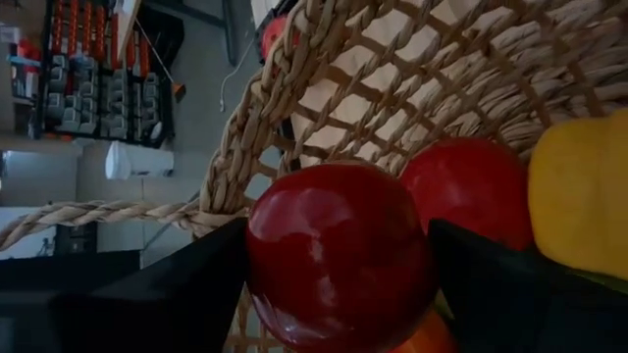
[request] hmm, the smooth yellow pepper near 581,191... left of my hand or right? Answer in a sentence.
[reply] For alignment with the smooth yellow pepper near 581,191, the direction of travel is right.
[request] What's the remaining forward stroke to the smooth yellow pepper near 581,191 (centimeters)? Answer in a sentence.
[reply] The approach-axis offset between the TCP and the smooth yellow pepper near 581,191 is 3.5 centimeters.
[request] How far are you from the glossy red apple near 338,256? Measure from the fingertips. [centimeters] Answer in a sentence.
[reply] The distance from the fingertips to the glossy red apple near 338,256 is 2.7 centimeters.
